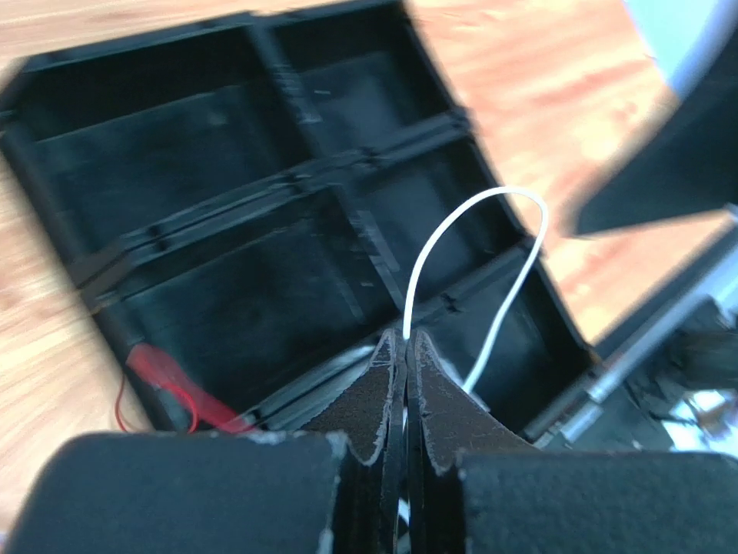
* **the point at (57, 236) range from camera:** 32cm
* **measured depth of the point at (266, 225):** 37cm
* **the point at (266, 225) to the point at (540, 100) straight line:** 37cm
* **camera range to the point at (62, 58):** 30cm
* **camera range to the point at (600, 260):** 54cm
